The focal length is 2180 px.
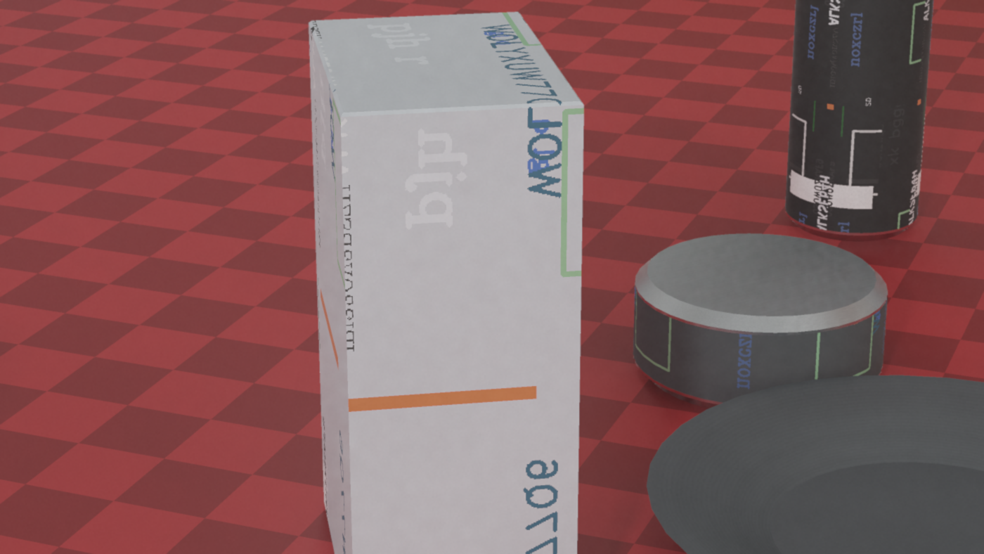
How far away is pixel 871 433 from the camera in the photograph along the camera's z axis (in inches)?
26.81

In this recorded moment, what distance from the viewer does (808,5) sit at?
842 millimetres

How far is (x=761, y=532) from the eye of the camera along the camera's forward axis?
2.059ft

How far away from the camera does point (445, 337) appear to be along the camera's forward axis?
0.55m

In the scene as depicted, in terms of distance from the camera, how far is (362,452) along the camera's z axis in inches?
21.80

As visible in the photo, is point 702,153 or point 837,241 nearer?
point 837,241

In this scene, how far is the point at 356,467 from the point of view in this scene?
21.85 inches

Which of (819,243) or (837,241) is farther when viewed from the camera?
(837,241)

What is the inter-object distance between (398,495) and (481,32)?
12.7 centimetres

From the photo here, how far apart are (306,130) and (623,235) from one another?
0.642 ft

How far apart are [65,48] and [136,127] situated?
0.484ft

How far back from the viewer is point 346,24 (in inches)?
23.53

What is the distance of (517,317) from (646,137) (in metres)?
0.46

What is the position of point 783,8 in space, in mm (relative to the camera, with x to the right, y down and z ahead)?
(162, -149, 1211)

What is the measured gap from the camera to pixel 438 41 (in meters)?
0.58

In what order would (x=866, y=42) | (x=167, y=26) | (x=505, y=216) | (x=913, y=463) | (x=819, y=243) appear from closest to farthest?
(x=505, y=216) < (x=913, y=463) < (x=819, y=243) < (x=866, y=42) < (x=167, y=26)

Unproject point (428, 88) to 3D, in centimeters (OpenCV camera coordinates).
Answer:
(-1.6, -4.7, 54.0)
